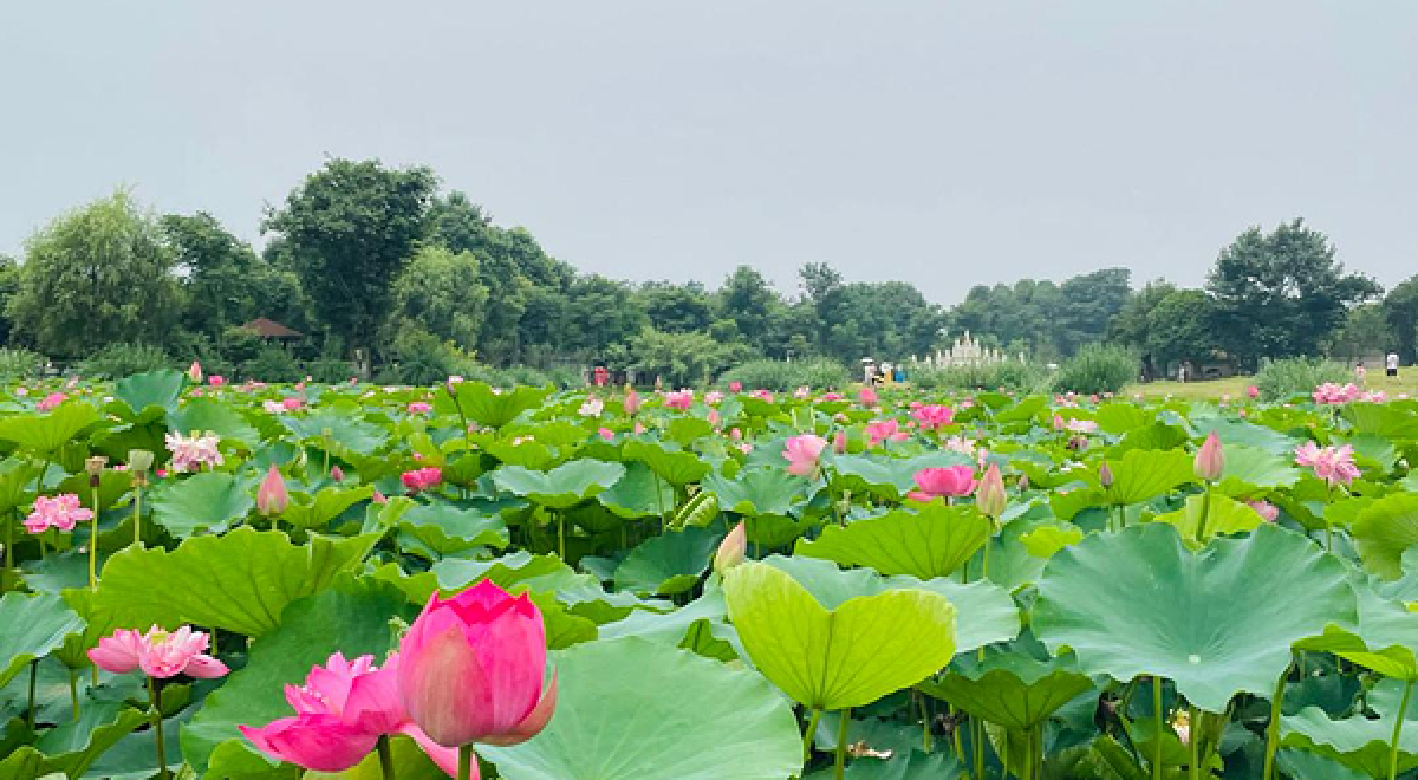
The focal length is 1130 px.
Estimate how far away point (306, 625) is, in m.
1.743
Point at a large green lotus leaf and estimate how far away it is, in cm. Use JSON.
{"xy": [1189, 608], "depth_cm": 178.5}
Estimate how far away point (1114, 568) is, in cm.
179.7
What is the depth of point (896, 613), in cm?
168.9
